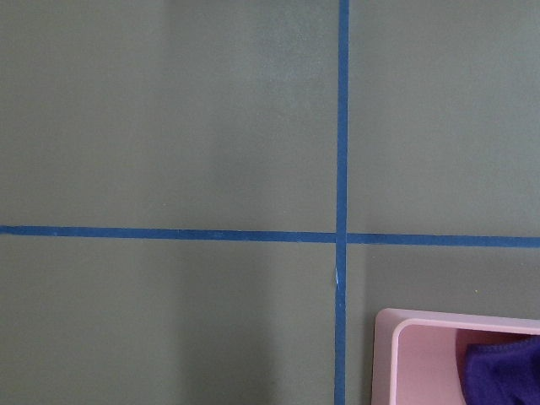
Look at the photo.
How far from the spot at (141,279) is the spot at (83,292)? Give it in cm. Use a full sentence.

Taking depth into account, the spot at (83,292) and the spot at (141,279) are 6 cm apart.

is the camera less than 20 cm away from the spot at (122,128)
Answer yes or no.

No

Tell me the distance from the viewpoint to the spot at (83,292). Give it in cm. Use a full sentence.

In this image, the depth of the spot at (83,292) is roughly 39 cm.

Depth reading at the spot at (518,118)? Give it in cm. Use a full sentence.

From the lens, the spot at (518,118) is about 38 cm away.

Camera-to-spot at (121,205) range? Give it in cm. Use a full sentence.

The camera sees the spot at (121,205) at a depth of 40 cm.

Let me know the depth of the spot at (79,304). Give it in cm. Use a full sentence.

The distance between the camera and the spot at (79,304) comes out to 39 cm.

